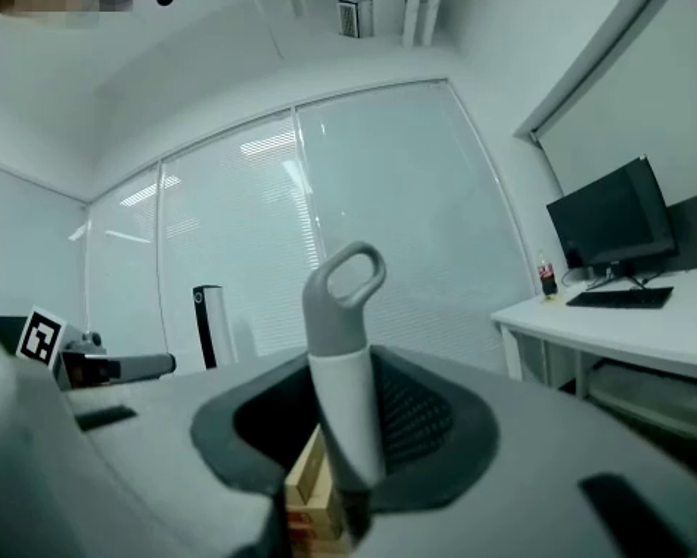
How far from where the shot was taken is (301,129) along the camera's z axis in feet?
3.87

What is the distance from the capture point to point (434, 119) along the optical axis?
3.619 feet

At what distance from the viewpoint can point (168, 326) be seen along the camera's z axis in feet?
4.08

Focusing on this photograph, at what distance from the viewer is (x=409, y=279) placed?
3.701ft

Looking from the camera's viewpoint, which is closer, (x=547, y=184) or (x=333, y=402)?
(x=333, y=402)

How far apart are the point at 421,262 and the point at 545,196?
0.93m

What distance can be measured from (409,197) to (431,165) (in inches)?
9.86

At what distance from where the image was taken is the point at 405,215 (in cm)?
112.8

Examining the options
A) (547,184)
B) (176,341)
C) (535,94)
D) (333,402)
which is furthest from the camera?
(176,341)

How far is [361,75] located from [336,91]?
0.776ft

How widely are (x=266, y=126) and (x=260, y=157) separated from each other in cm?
24.4

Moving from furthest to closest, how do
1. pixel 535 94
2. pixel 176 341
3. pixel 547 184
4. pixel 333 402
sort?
pixel 176 341, pixel 547 184, pixel 535 94, pixel 333 402

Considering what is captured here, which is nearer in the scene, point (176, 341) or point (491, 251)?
point (491, 251)

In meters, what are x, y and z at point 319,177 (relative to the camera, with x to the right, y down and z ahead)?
(-0.173, -0.579, 1.170)

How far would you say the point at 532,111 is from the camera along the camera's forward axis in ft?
2.60

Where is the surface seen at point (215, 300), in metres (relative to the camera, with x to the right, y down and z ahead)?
(-0.609, 0.112, 0.942)

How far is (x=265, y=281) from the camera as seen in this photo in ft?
3.91

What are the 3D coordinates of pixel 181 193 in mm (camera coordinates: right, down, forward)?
(-1168, -551, 1247)

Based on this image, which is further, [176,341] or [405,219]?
[176,341]

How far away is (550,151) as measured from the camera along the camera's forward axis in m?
0.92

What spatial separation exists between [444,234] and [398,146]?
1.928 ft

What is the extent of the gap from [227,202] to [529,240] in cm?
183.0

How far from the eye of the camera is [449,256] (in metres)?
1.11
